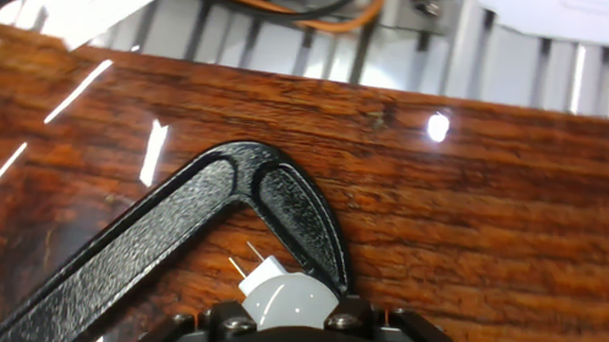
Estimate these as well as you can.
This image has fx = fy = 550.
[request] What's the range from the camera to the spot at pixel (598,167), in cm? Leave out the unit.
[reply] 35.0
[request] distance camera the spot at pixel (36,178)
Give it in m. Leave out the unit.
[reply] 0.379
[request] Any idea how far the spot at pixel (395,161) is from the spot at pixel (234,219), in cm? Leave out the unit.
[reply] 11.2
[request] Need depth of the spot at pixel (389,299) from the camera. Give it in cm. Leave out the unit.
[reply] 34.3
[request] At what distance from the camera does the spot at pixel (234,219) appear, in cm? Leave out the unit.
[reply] 36.2
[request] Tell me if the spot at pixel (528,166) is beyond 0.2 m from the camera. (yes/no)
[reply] yes
